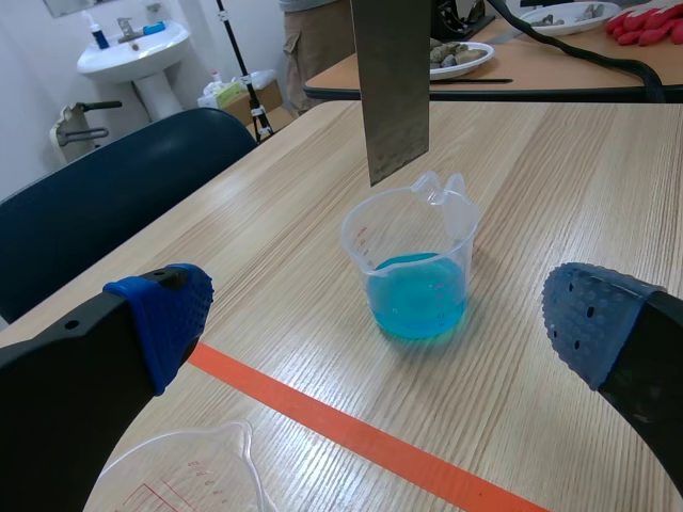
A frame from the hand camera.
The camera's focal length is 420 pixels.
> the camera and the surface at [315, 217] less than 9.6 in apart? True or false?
False.
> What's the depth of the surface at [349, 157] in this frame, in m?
0.58 m.
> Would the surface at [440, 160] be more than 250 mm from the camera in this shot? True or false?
True.
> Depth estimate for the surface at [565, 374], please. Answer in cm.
27 cm.
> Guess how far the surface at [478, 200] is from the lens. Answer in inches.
17 in.
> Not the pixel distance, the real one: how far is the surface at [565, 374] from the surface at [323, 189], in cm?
35 cm.
